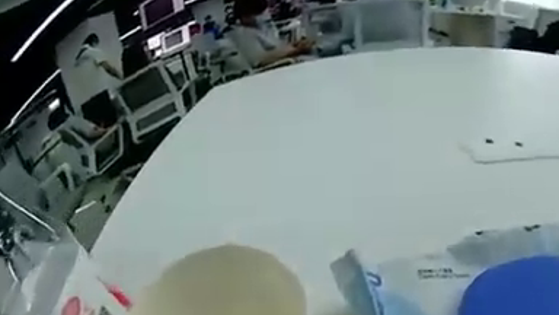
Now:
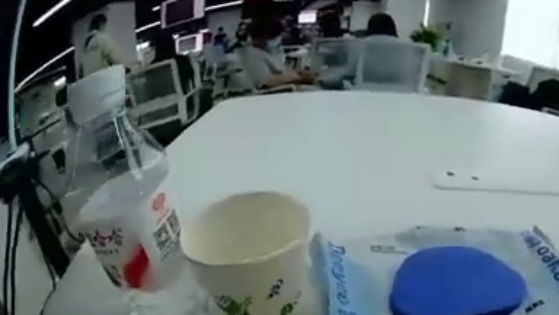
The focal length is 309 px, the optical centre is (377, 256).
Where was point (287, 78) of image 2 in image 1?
[282, 52]
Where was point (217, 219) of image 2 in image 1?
[175, 298]
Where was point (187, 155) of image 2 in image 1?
[175, 160]
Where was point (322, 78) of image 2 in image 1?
[319, 45]
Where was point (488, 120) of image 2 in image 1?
[509, 69]
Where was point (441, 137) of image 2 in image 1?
[469, 94]
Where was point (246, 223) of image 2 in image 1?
[221, 295]
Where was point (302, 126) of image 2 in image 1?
[302, 101]
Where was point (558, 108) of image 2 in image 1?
out of view
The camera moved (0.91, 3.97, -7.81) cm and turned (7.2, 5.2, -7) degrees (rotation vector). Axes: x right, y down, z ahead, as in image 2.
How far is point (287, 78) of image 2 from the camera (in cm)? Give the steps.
In image 1: (282, 52)
Lens distortion: too large to triangulate
Depth by eye ≈ 178.0 cm
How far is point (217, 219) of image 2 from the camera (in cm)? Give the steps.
In image 1: (175, 298)
Lens distortion: too large to triangulate
Depth by eye ≈ 16.6 cm
